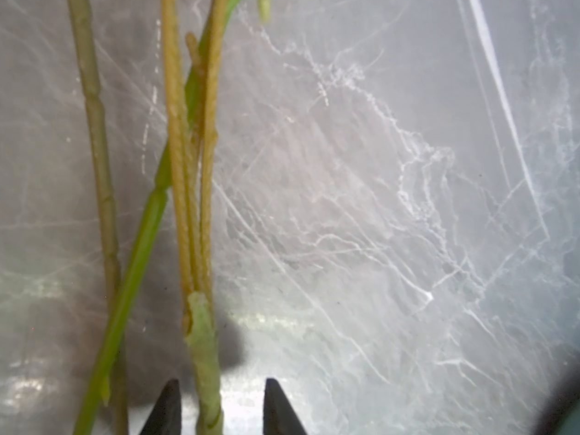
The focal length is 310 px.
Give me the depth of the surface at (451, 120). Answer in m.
The camera is 0.137 meters from the surface at (451, 120).
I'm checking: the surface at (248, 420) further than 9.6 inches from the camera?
no
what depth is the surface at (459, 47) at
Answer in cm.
Its depth is about 13.4 centimeters.
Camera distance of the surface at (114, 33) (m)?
I'd estimate 0.077 meters.
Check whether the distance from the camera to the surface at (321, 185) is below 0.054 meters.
no
